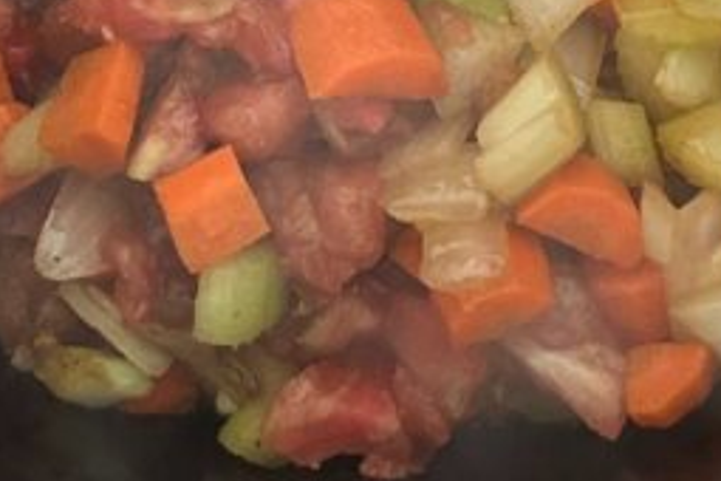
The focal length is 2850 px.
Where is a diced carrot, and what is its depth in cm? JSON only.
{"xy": [366, 46], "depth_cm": 42.7}
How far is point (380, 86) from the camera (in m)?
0.429
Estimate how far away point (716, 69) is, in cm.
43.4
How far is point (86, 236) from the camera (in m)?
0.432
